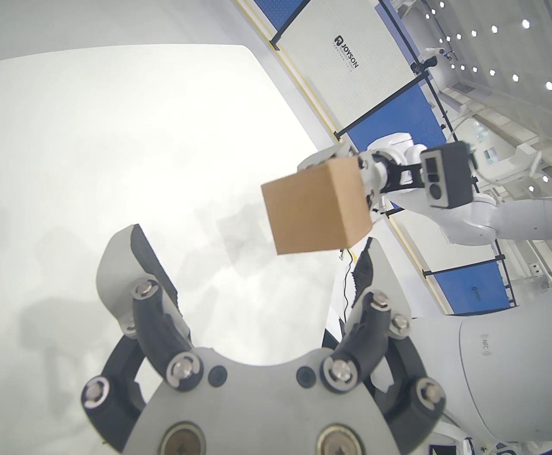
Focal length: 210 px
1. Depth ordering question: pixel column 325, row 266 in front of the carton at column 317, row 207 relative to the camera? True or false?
false
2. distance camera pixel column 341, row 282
168.6 centimetres
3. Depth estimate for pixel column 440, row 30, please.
295.2 centimetres
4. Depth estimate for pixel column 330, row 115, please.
278.5 centimetres
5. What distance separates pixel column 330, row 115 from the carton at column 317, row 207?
315.1 centimetres
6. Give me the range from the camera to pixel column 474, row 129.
301.7 centimetres
